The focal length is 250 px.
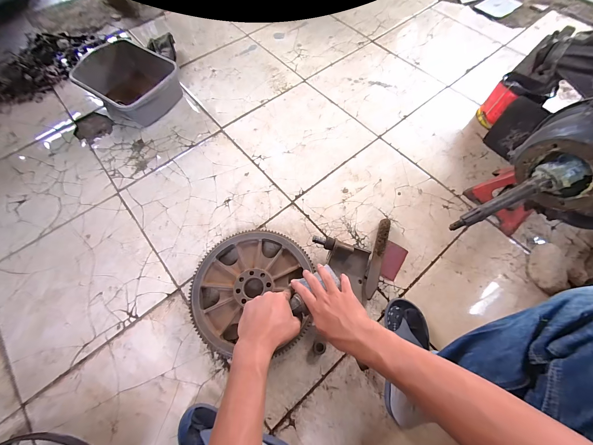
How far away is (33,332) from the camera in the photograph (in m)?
0.649

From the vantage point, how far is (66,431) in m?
0.559

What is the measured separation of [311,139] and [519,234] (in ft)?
2.302

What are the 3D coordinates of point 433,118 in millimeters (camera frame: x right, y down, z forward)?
(503, -383, 927)

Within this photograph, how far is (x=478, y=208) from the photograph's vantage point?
0.513m

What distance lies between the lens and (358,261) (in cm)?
70.3

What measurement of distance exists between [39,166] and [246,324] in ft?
3.129

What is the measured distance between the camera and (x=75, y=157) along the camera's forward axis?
2.781 ft

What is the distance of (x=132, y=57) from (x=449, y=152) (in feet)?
4.003

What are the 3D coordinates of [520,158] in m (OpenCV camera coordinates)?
(0.440, -0.126, 0.495)

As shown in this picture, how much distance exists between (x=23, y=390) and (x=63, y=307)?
0.602 feet

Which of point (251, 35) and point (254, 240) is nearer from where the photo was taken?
point (254, 240)

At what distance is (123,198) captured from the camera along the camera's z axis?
2.652 ft

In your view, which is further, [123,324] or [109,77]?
[109,77]

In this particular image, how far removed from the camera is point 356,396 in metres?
0.579

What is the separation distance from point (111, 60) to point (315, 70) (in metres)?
0.761

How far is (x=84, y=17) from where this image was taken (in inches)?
44.46

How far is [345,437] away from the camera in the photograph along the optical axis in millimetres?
546

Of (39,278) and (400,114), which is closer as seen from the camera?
(39,278)

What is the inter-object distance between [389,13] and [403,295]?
130.1 centimetres

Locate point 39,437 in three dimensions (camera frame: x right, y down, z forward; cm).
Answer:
(-55.9, 46.6, 54.8)

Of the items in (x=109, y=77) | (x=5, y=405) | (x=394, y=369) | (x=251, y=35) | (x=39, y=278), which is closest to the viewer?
(x=394, y=369)

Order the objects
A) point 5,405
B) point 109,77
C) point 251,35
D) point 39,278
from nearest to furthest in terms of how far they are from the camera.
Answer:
point 5,405
point 39,278
point 109,77
point 251,35
